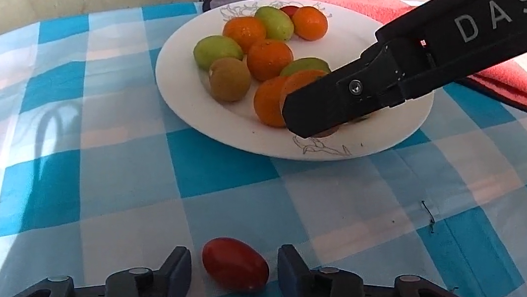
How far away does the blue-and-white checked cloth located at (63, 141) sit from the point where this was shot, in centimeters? Depth: 22.7 centimeters.
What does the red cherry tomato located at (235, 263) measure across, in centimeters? Just about 2.2 centimeters.
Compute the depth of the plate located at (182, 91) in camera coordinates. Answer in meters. Roughly 0.239 meters.
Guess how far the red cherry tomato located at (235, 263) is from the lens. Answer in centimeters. About 15.4 centimeters from the camera.
